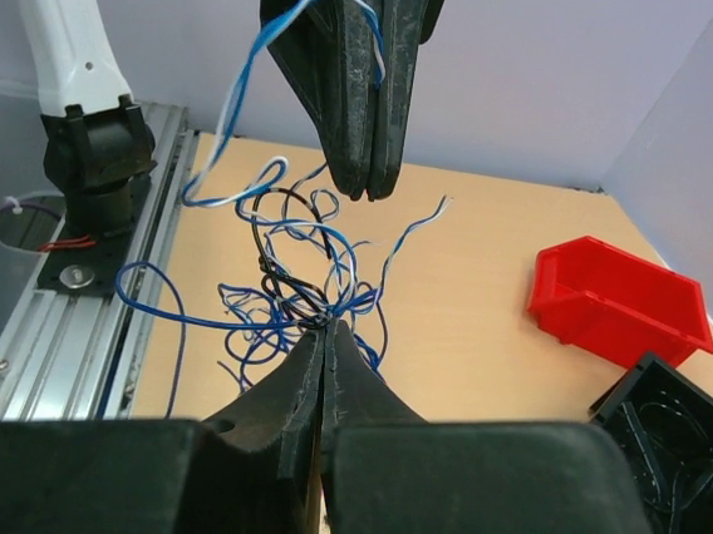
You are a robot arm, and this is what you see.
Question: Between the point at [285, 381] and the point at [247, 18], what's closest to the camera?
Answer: the point at [285, 381]

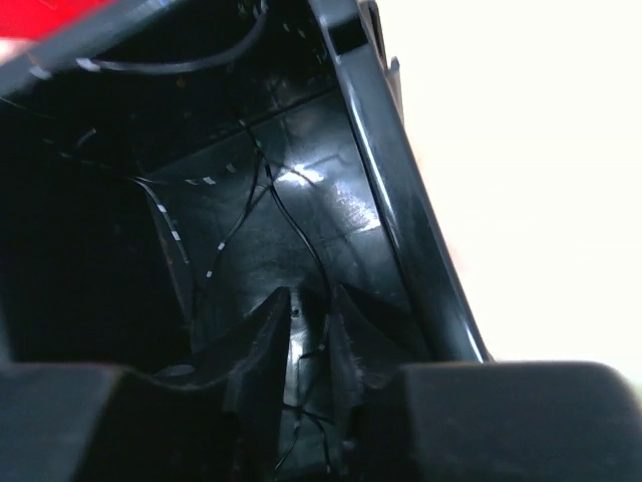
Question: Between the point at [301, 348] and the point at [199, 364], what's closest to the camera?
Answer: the point at [199, 364]

